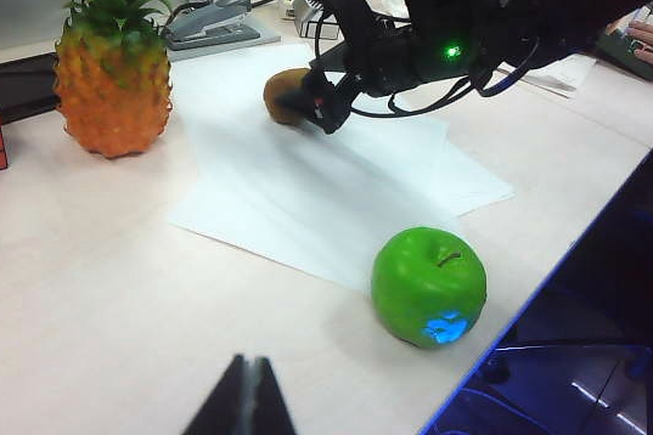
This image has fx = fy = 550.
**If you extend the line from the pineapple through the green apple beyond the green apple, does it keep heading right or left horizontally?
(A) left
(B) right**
(B)

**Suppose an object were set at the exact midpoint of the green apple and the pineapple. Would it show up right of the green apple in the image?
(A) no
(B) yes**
(A)

